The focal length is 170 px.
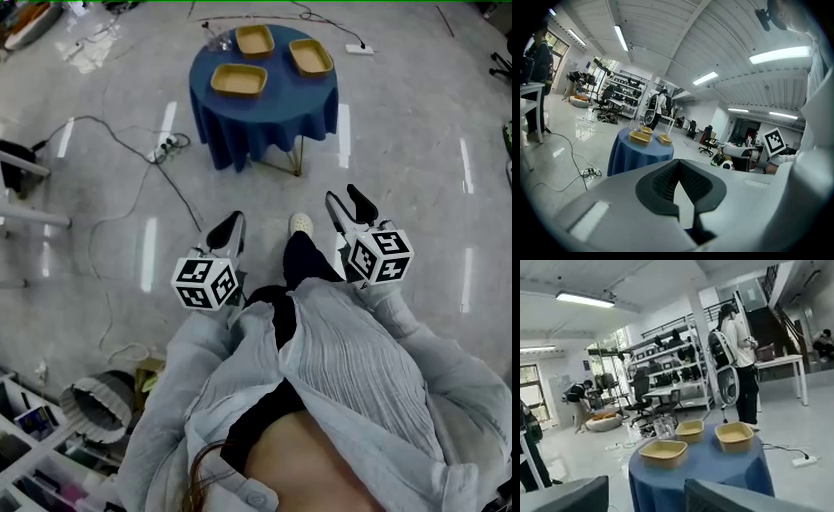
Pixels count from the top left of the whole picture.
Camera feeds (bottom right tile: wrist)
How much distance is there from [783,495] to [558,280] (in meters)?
3.650

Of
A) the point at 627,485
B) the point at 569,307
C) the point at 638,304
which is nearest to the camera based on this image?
the point at 627,485

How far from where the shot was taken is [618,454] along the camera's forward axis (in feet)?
7.412

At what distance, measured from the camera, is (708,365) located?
12.696ft

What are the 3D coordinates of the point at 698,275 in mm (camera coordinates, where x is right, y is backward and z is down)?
(517, -3477, -2350)

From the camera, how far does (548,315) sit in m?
3.006

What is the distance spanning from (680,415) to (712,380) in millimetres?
1042

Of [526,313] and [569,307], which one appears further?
[569,307]

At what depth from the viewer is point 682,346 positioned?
11.513ft

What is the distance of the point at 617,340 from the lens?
5.742m

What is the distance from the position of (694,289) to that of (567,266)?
2.637m

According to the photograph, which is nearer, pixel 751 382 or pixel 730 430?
pixel 730 430

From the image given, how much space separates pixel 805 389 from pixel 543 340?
5643mm

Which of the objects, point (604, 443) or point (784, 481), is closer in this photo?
point (784, 481)

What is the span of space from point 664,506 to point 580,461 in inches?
93.81

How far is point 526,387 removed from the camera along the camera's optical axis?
436.9 centimetres

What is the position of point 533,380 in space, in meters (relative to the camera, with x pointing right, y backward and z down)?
(-4.683, -4.578, -0.232)

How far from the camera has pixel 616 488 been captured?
145.7cm

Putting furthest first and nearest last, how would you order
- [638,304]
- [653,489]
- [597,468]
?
[638,304]
[597,468]
[653,489]

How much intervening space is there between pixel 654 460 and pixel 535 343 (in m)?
5.201

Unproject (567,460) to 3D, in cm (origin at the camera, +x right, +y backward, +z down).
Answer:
(-170.2, -228.5, 119.0)

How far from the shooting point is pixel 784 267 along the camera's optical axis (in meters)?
3.704

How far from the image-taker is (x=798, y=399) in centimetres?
276.4
